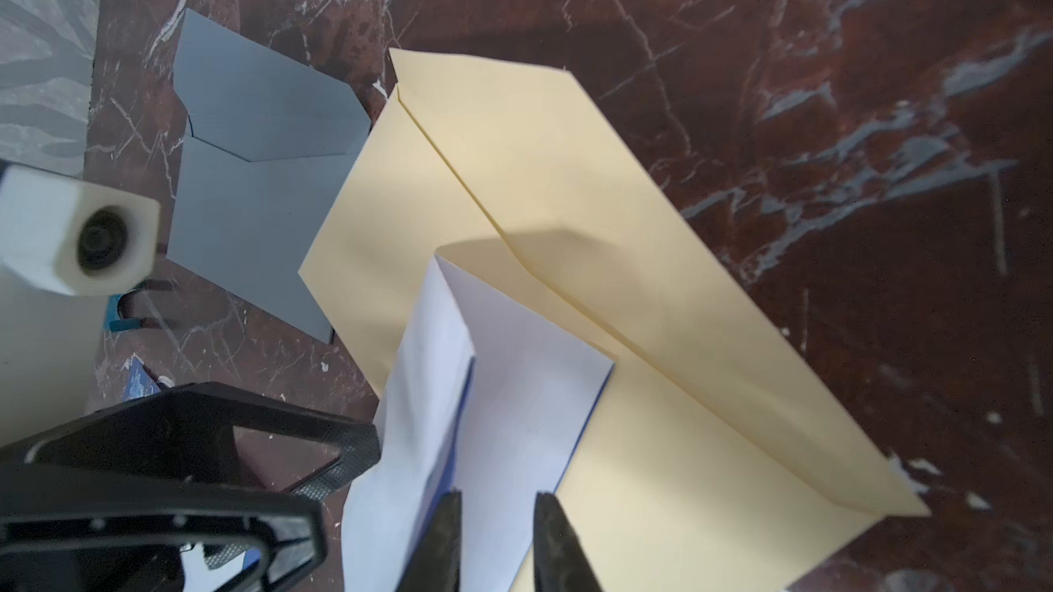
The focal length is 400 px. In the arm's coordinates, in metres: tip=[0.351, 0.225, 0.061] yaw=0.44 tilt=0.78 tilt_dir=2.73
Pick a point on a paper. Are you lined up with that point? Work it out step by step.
Paper: at (492, 389)
Where the gripper would land, going straight down: (577, 453)
Offset right in the image ~ -0.032 m
Offset up in the image ~ 0.017 m
Image right, in the arm's axes = (cos(yaw), sin(yaw)) = (cos(0.44), sin(0.44)) = (0.905, 0.426)
Image up, in the arm's axes = (-sin(yaw), cos(yaw)) = (-0.426, 0.905)
Move = offset right * image right + offset up * image up = -0.032 * (0.905, 0.426) + 0.017 * (-0.426, 0.905) = (-0.036, 0.002) m
Target = tip + move = (0.351, 0.225) + (-0.036, 0.002) = (0.315, 0.227) m
Length of the move = sqrt((-0.036)**2 + 0.002**2) = 0.036 m
Lined up (within 0.02 m)? 0.036 >= 0.02, so no
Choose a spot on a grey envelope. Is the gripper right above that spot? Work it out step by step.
Grey envelope: at (279, 122)
Where the gripper would land, going straight down: (577, 453)
Offset right in the image ~ -0.183 m
Offset up in the image ~ 0.152 m
Image right, in the arm's axes = (cos(yaw), sin(yaw)) = (cos(0.44), sin(0.44)) = (0.905, 0.426)
Image up, in the arm's axes = (-sin(yaw), cos(yaw)) = (-0.426, 0.905)
Move = offset right * image right + offset up * image up = -0.183 * (0.905, 0.426) + 0.152 * (-0.426, 0.905) = (-0.230, 0.060) m
Target = tip + move = (0.351, 0.225) + (-0.230, 0.060) = (0.121, 0.285) m
Length of the move = sqrt((-0.230)**2 + 0.060**2) = 0.238 m
Lined up (within 0.02 m)? 0.238 >= 0.02, so no
